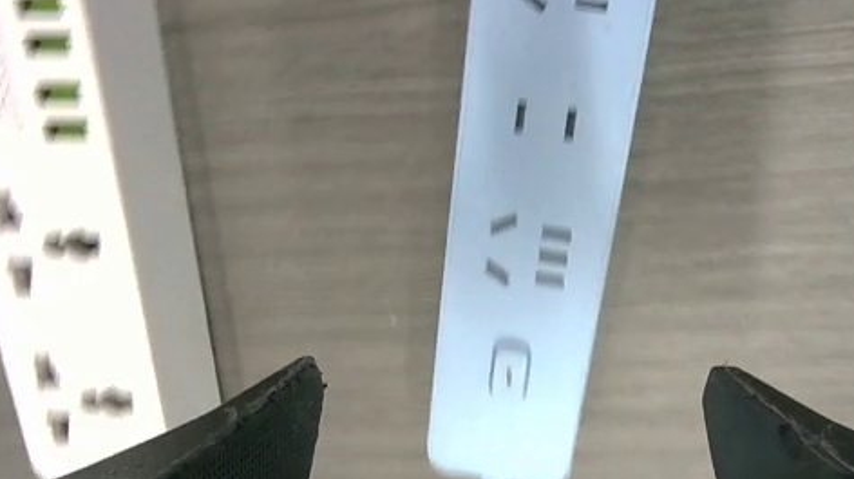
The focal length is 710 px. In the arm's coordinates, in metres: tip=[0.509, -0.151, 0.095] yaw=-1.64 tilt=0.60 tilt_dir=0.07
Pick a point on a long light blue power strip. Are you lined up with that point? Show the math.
Long light blue power strip: pixel (552, 159)
Spot straight below the gripper: (538, 303)
Error right in the picture ≈ 0.003 m
Error up in the picture ≈ 0.039 m
Picture right, in the arm's axes = (cos(yaw), sin(yaw)) = (cos(-1.64), sin(-1.64)) = (-0.069, -0.998)
Picture up, in the arm's axes = (-sin(yaw), cos(yaw)) = (0.998, -0.069)
Move = error right * picture right + error up * picture up = 0.003 * (-0.069, -0.998) + 0.039 * (0.998, -0.069) = (0.039, -0.006) m
New position = tip + move = (0.509, -0.151) + (0.039, -0.006) = (0.548, -0.157) m
Length of the move = sqrt(0.039^2 + (-0.006)^2) = 0.039 m
Lined up (within 0.02 m)? 0.039 >= 0.02, so no
